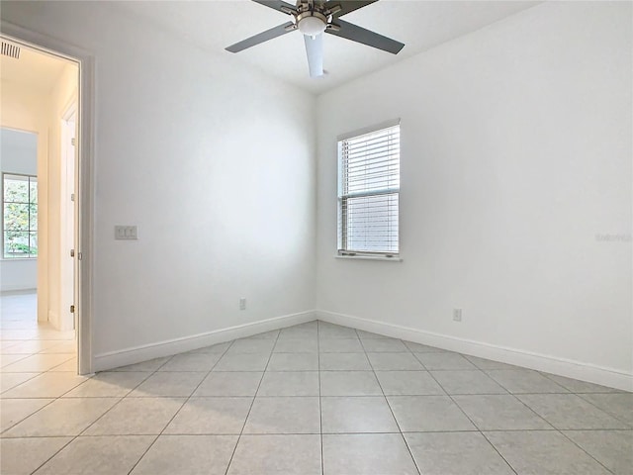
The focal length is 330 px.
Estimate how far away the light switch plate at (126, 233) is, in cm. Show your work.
Endpoints: (114, 232), (137, 232)
Actual size ~ 19.1 cm
Size in the image = 137 - 114 = 23 px
Depth = focal length * actual size / size in the image = 330 * 19.1 / 23 = 274.0 cm
